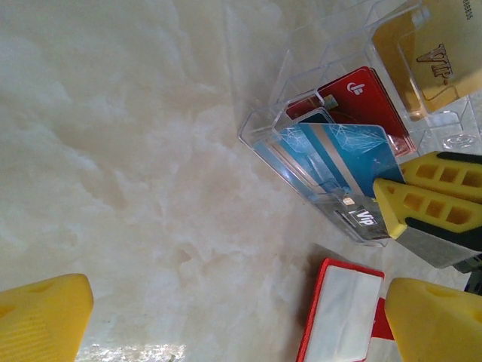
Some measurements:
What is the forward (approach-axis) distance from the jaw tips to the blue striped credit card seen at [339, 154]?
11.3 cm
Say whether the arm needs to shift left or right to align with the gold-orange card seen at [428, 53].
right
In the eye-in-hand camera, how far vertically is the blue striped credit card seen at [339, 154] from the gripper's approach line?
up by 0.4 cm
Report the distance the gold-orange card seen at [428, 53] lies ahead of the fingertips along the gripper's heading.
13.2 cm
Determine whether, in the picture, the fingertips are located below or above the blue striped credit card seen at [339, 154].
below
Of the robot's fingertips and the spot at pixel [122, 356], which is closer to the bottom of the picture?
the spot at pixel [122, 356]
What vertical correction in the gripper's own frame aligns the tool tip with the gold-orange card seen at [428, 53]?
up by 6.4 cm
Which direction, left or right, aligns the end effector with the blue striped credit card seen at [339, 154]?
right
